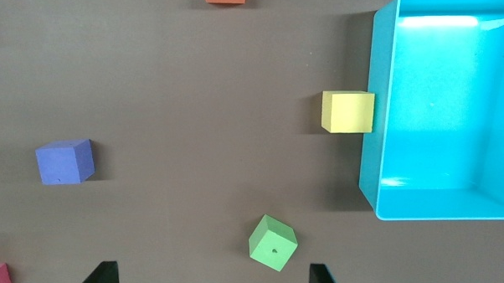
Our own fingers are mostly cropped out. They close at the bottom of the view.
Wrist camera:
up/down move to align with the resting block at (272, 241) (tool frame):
13.3 cm down.
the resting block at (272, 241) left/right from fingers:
7.2 cm to the right.
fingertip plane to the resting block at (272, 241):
36.7 cm.
